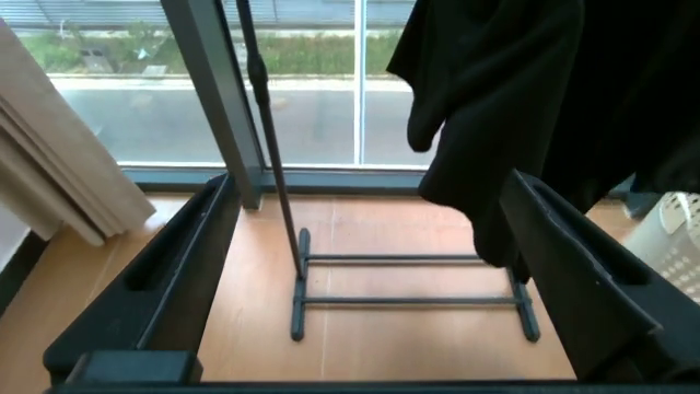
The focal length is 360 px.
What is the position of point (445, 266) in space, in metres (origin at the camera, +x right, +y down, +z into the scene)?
(0.377, 0.269, 1.355)

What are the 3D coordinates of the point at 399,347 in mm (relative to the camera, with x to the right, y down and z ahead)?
(174, 499, 1165)

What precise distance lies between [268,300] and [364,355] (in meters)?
0.389

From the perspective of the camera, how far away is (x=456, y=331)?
1.200 meters

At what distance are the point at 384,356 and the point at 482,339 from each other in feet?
1.110

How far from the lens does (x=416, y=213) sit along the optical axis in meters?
1.513

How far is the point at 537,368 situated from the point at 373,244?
69.0cm

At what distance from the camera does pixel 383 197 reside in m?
1.578

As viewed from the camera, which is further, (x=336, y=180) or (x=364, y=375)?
(x=336, y=180)

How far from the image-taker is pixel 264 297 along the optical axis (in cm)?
128.3

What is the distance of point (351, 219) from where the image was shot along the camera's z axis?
1508 millimetres

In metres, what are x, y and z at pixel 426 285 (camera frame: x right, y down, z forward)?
(0.291, 0.328, 1.306)

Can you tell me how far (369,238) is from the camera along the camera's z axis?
144.3cm

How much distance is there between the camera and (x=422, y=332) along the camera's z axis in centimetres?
119.7

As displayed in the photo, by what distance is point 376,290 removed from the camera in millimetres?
1295

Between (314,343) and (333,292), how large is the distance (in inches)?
7.41

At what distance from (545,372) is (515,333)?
13.8 cm

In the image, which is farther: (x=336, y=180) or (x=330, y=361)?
(x=336, y=180)

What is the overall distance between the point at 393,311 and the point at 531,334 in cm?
45.9

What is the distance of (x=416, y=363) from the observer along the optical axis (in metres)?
1.133
